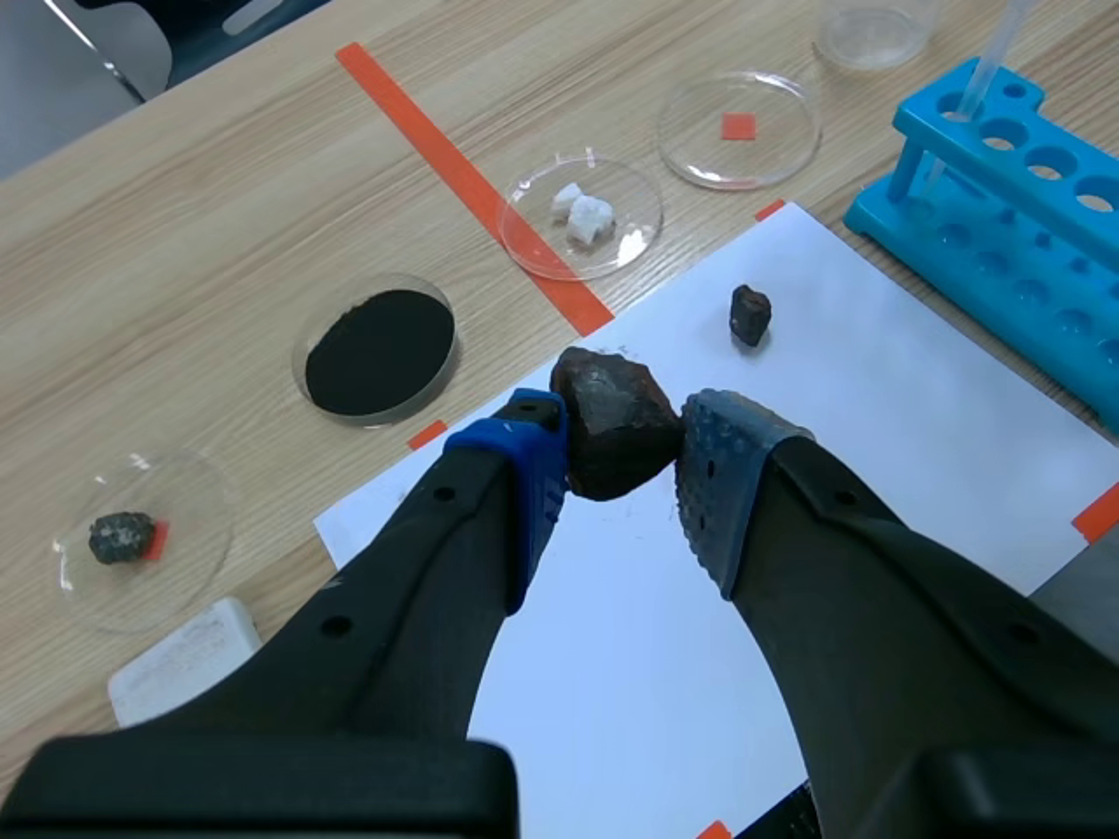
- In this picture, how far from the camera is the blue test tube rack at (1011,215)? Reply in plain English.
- It's 0.329 m away.
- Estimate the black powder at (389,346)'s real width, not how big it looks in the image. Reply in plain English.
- Roughly 0.085 m.
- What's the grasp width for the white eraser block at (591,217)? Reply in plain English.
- The white eraser block at (591,217): about 0.023 m.
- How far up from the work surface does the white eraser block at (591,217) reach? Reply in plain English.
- I'd say 0.016 m.
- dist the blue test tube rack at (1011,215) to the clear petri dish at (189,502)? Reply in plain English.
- The distance is about 0.428 m.
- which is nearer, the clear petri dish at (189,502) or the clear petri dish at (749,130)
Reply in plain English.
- The clear petri dish at (189,502) is closest.
